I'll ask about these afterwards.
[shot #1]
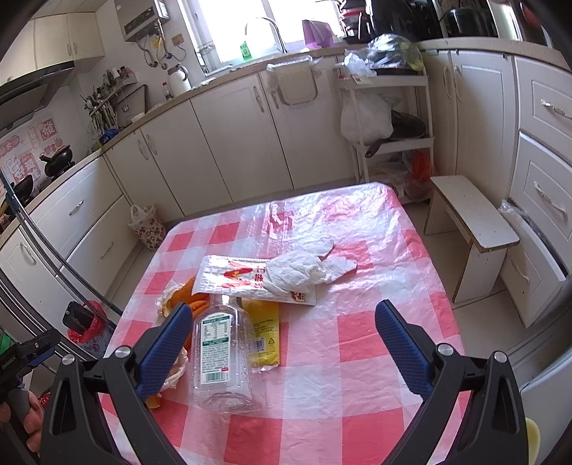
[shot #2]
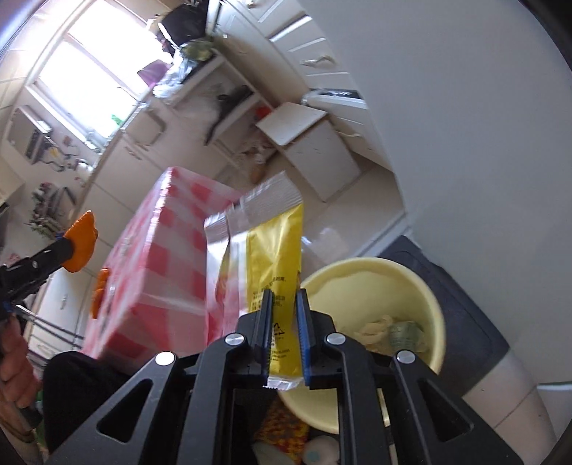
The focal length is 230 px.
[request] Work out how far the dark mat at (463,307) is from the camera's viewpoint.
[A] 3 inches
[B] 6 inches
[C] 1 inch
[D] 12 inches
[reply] D
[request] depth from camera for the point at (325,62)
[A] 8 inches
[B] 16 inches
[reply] B
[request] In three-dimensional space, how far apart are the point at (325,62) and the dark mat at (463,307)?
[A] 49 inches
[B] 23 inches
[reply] B
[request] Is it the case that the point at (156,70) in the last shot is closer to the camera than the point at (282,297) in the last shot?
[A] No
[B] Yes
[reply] A
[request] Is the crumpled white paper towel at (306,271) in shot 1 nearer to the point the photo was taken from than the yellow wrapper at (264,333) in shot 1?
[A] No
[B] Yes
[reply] A
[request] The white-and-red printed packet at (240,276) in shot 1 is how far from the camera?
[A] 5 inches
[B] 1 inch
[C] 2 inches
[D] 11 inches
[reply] D
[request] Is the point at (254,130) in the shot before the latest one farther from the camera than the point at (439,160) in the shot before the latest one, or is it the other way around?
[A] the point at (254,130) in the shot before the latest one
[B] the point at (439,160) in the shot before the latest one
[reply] A
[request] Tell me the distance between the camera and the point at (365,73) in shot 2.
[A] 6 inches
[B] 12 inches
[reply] A
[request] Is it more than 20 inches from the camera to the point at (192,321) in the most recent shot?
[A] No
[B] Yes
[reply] A
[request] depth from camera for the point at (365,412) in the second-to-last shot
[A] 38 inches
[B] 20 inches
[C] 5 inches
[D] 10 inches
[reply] C
